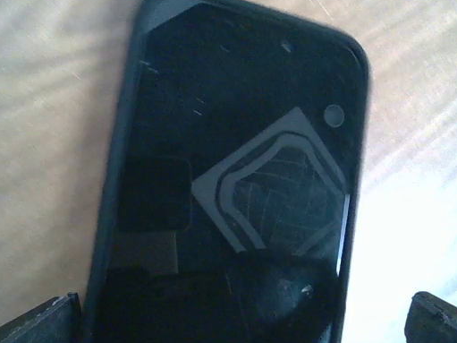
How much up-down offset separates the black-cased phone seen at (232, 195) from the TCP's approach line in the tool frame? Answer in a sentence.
In the wrist view, the vertical jog that puts the tool tip in line with the black-cased phone seen at (232, 195) is 2.4 cm up.

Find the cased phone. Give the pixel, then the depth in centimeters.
(241, 142), 11.0 cm

